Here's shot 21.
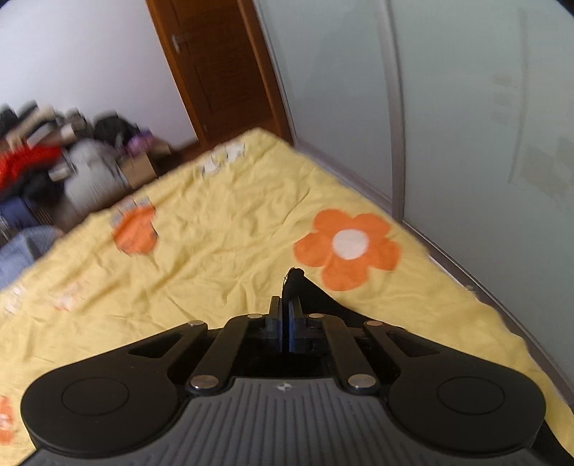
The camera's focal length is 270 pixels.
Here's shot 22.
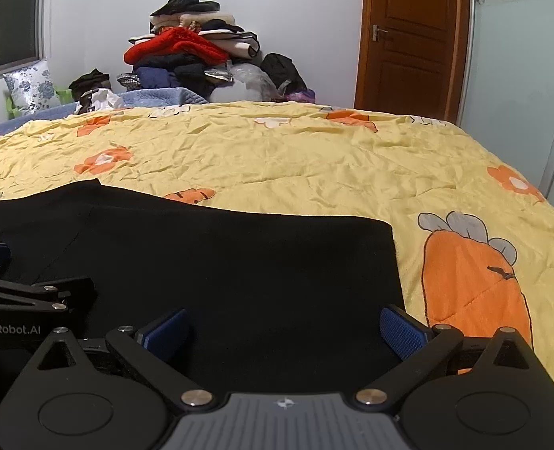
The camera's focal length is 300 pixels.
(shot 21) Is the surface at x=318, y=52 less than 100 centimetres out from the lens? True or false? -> True.
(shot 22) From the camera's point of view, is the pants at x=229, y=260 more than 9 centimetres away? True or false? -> True.
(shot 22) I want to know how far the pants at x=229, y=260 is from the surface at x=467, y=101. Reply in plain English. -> Best guess: 140.0 centimetres.
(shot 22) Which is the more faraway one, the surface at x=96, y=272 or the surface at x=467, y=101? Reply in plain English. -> It would be the surface at x=467, y=101.
